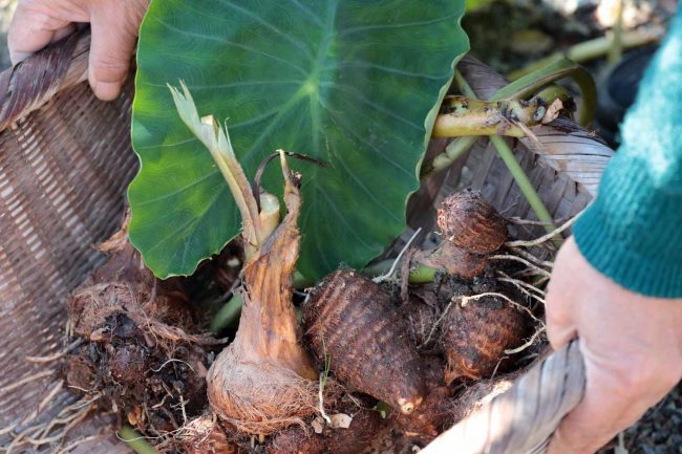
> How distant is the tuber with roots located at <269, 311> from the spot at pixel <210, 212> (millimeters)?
123 mm.
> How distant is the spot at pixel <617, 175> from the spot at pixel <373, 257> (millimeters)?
370 mm.
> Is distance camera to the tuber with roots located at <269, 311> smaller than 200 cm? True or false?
True.
